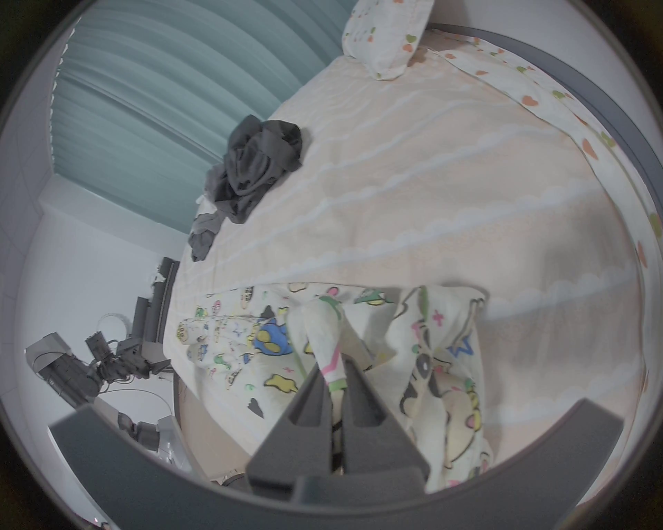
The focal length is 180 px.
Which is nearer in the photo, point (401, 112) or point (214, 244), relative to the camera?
point (401, 112)

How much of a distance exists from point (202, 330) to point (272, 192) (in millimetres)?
337

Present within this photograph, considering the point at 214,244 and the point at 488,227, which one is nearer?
the point at 488,227

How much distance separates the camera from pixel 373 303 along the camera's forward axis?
12.1 cm

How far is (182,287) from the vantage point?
2.514 ft

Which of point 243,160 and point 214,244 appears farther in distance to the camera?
point 214,244

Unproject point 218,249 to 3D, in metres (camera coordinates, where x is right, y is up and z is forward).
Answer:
(-0.349, 0.050, 0.497)

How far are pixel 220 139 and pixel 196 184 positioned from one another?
0.65 m

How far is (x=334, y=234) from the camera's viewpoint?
204mm

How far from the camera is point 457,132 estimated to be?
0.14 metres

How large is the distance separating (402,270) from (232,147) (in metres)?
0.43

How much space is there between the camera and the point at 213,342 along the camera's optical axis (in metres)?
0.31

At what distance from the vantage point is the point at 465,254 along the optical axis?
4.80 inches

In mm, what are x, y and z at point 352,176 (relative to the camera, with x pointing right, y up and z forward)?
(28, 117, 222)

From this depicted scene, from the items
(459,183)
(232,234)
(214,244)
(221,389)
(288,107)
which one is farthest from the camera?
(288,107)

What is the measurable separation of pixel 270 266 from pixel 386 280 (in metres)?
0.18

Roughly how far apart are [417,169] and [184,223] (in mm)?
2890

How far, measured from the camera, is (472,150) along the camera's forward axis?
13.1cm

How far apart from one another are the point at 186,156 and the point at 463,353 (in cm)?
211.4

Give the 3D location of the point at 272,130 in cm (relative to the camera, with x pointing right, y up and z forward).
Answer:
(-11.1, 25.5, 28.1)

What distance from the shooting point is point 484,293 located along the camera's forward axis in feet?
0.35

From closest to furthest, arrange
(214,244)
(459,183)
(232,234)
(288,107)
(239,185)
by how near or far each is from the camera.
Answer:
(459,183), (239,185), (232,234), (214,244), (288,107)

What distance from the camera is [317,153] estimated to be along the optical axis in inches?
11.79
